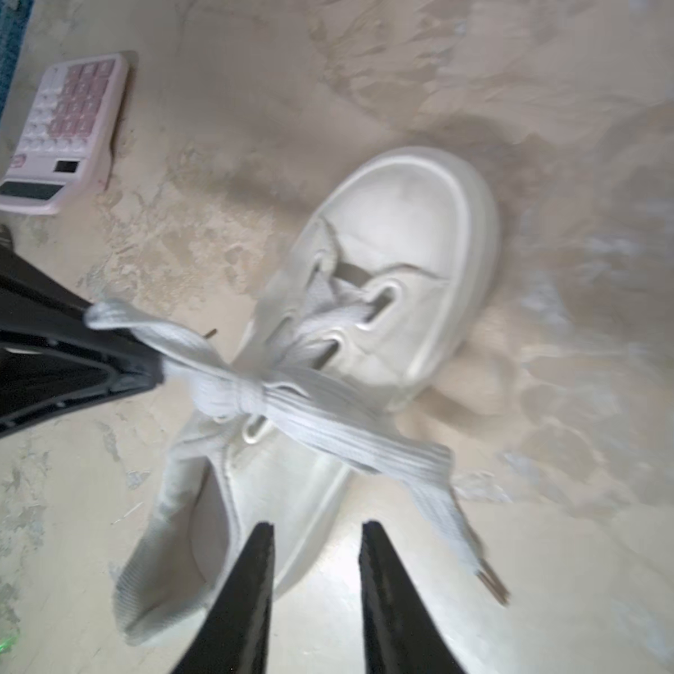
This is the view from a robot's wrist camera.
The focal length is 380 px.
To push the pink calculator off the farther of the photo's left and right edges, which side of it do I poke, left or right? left
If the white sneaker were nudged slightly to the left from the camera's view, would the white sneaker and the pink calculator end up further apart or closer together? closer together
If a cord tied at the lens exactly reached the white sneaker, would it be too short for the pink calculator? yes
